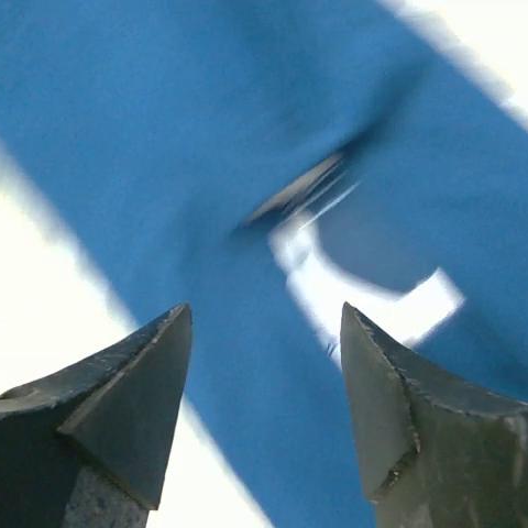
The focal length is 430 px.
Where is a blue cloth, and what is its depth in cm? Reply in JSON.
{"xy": [156, 118], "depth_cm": 22.7}
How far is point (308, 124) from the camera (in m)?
0.215
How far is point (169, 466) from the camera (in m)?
0.263
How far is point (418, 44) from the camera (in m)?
0.208
